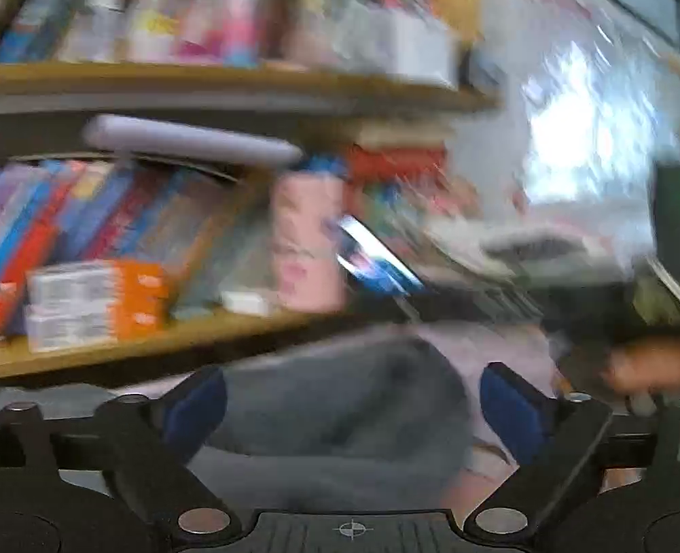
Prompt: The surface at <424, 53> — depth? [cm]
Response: approx. 64.9cm

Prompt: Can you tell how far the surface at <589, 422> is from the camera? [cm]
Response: approx. 8.6cm

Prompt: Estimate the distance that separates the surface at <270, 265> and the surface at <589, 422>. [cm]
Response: approx. 59.3cm

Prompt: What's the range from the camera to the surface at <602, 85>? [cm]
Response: approx. 154.8cm

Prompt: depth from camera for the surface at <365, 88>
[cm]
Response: approx. 63.9cm

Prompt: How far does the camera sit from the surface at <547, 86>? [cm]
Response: approx. 134.6cm

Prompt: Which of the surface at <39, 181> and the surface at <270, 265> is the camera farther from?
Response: the surface at <270, 265>

